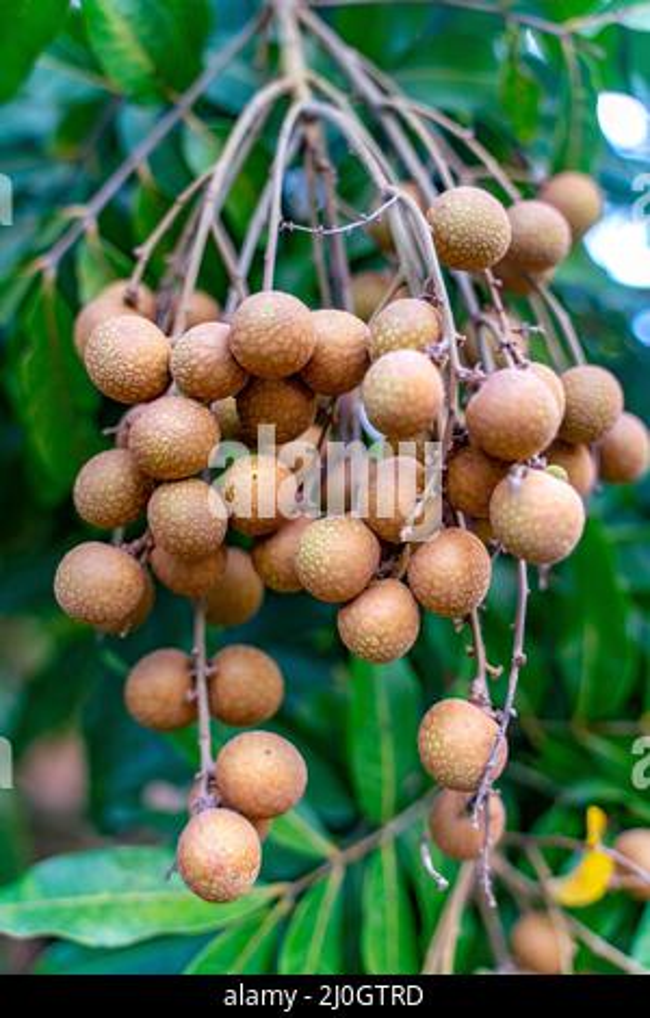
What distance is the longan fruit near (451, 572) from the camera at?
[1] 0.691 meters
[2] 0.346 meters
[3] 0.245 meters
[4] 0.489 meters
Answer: [4]
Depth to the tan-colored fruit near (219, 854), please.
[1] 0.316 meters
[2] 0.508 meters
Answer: [2]
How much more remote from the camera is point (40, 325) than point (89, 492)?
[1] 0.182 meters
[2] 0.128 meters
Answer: [2]
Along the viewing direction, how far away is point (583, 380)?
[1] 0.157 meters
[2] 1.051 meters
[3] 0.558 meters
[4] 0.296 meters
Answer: [3]
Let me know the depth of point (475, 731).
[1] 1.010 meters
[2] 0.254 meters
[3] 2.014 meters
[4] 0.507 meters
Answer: [4]
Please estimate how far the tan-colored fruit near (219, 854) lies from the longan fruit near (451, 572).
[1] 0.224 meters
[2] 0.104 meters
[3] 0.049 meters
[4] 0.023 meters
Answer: [2]
